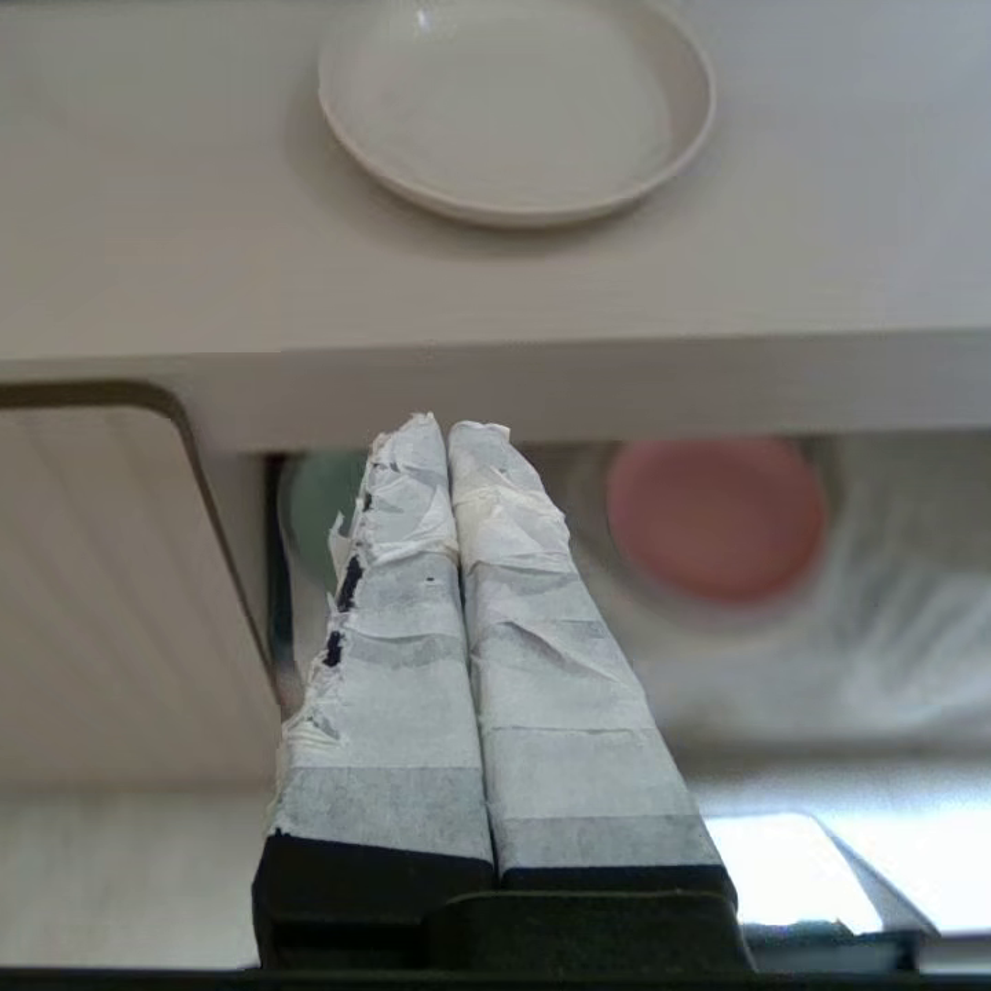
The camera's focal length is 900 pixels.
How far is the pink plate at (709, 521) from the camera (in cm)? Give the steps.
Actual span: about 19.2 cm
Endpoints: (609, 521), (825, 521)
Span in pixels = 825 - 609 = 216 px
Depth = focal length * actual span / span in pixels = 900 * 19.2 / 216 = 80.0 cm
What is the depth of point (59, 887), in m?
1.15
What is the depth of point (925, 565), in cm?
79.7
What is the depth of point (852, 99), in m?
0.48
